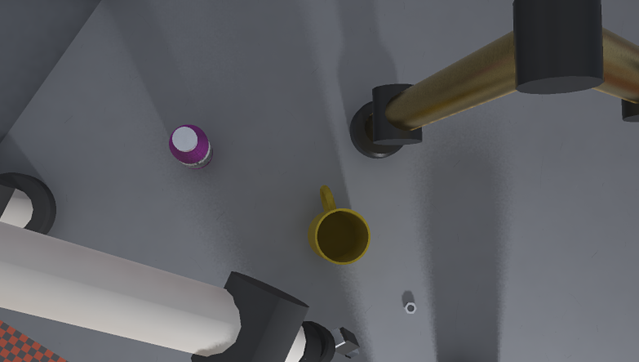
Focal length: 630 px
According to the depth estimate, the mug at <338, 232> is 36.8 inches from the camera.
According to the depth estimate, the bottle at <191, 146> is 30.7 inches from the camera.
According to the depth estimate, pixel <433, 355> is 37.1 inches from the camera.
